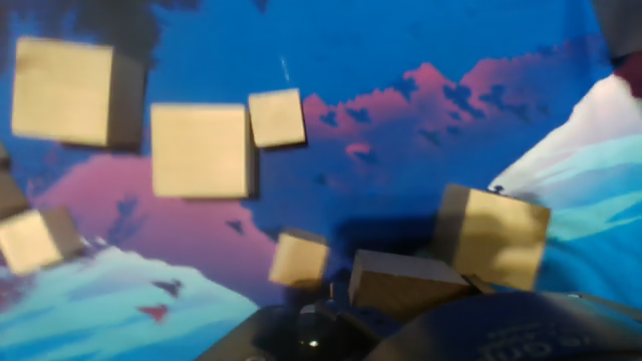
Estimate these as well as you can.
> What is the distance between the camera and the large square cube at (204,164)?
9.9 in
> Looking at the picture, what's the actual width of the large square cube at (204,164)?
2.2 in
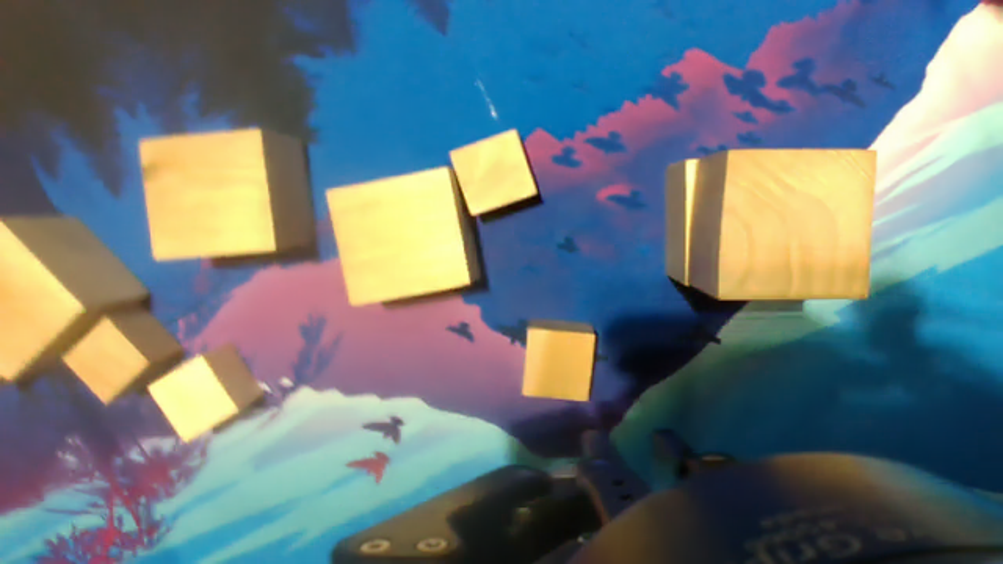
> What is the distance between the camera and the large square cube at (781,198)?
8.9 in
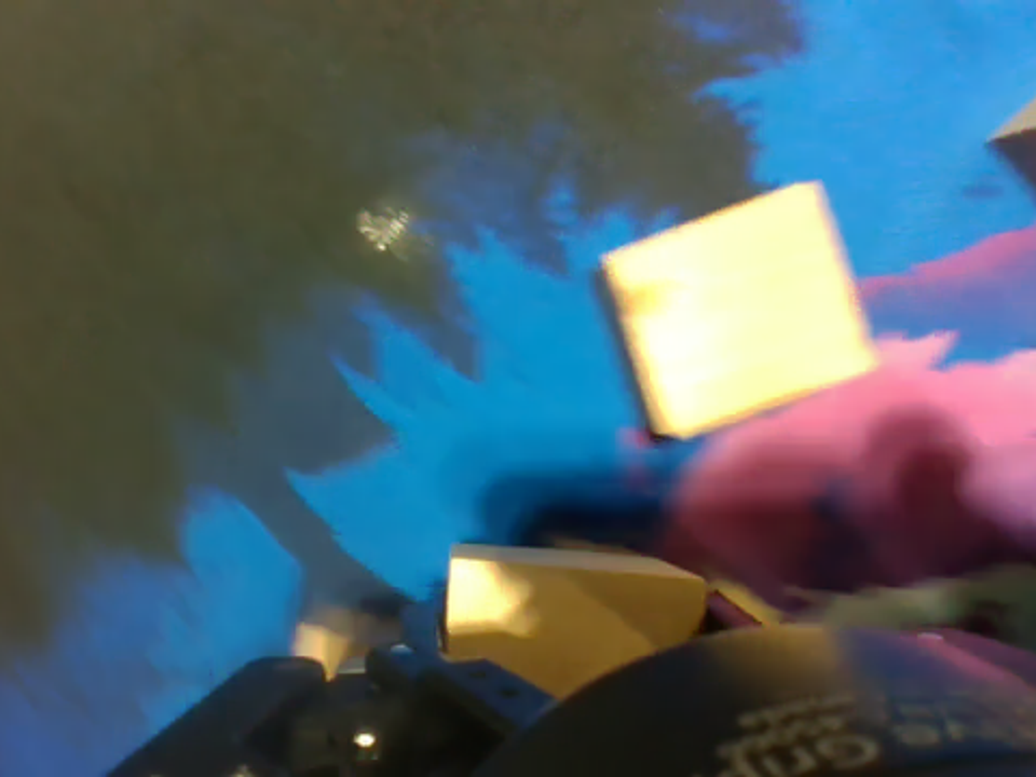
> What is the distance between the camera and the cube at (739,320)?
9.4 in
